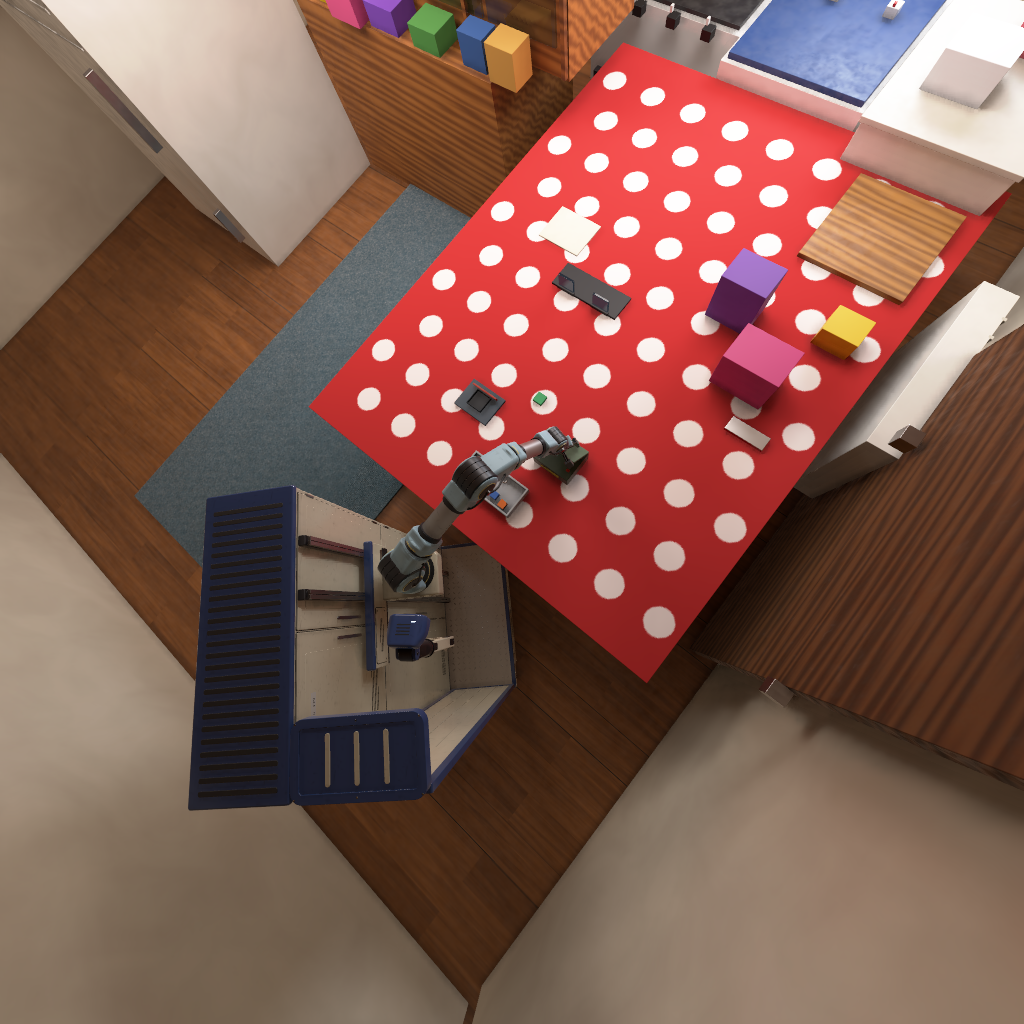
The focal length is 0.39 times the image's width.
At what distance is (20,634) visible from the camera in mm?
2108

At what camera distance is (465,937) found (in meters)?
2.126

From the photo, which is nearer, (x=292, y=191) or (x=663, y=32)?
(x=663, y=32)

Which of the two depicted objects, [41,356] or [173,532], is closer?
[173,532]

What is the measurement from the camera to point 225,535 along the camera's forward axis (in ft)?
3.724

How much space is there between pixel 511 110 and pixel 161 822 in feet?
12.100

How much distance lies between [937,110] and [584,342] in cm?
154.6

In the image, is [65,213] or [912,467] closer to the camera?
[912,467]

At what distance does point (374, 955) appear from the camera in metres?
1.955

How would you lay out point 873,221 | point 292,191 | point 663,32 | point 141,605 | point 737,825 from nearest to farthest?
point 737,825 → point 873,221 → point 663,32 → point 141,605 → point 292,191

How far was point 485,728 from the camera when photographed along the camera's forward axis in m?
2.314

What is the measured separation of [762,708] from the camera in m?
1.547

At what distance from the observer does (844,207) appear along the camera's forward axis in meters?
1.772

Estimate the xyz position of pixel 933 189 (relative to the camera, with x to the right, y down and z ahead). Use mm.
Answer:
(1690, -1293, 1727)

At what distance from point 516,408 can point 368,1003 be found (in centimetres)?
253.7

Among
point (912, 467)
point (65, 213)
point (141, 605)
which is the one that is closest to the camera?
point (912, 467)

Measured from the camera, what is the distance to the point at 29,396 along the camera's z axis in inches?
130.27

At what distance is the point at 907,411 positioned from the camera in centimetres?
159.0

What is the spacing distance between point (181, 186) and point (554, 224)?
9.854ft

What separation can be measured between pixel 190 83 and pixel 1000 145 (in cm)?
366.9

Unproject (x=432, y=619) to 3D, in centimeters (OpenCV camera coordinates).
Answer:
(-38.4, 51.9, 207.9)

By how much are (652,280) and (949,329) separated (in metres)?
1.116

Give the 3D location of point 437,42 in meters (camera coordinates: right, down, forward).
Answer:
(-0.352, -2.216, 2.033)
